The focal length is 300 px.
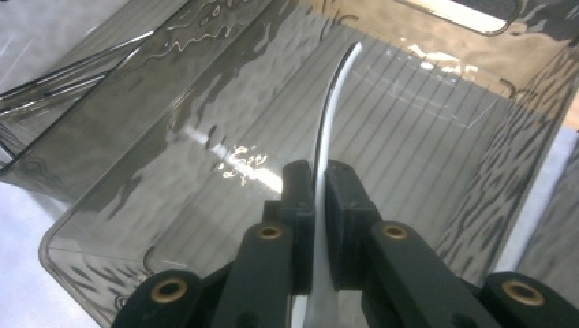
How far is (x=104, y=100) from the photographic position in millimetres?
162

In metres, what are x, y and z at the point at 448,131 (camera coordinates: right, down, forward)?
(0.111, -0.022, 0.207)

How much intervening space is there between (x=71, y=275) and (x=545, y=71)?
0.276 metres

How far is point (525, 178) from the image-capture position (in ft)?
0.392

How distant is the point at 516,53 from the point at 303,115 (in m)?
0.148

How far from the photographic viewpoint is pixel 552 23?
0.563ft

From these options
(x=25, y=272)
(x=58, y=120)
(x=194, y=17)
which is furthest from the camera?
(x=25, y=272)

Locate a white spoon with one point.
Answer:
[331, 111]

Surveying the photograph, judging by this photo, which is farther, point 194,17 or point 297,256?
point 194,17

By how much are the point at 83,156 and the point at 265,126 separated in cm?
11.6

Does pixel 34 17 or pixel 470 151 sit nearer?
pixel 470 151

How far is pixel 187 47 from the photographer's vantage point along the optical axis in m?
0.188

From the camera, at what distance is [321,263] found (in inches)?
3.36

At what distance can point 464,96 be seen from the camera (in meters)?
0.216

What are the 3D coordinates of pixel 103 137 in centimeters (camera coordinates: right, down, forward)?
(-10.9, -1.6, 17.4)

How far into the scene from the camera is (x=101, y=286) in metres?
0.132

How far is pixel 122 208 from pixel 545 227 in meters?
0.238

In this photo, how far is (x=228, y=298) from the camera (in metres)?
0.051
